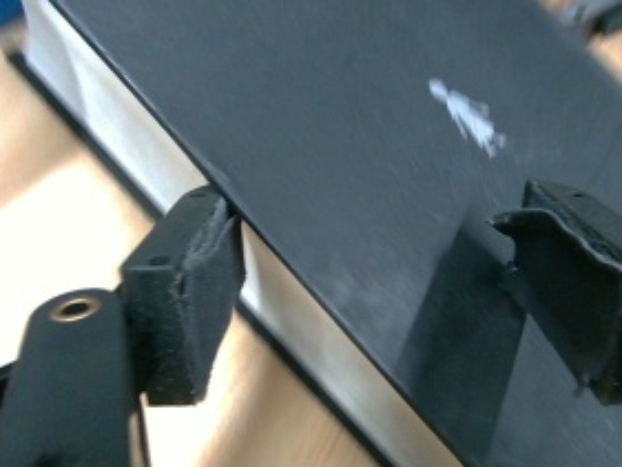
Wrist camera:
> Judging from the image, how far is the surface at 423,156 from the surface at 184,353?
7.2 centimetres.
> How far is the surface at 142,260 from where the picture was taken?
7.0 centimetres.
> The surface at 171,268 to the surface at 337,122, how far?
5.7 centimetres.
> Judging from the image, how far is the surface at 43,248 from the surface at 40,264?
0.4 centimetres.
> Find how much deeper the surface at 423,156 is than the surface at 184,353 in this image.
4.4 centimetres.
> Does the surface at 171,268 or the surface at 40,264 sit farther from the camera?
The surface at 40,264.
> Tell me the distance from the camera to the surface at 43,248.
12.1 centimetres.
